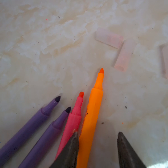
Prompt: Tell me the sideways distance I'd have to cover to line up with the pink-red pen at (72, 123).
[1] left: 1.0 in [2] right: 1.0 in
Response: [1]

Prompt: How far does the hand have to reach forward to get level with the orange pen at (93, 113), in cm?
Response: 1.6 cm

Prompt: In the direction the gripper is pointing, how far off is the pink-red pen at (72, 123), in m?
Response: 0.014 m

